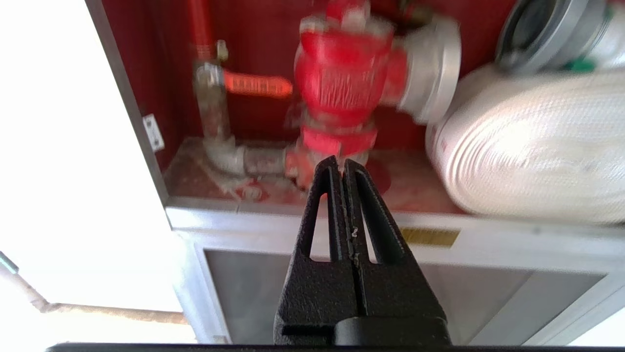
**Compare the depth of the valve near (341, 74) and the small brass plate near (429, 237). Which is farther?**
the small brass plate

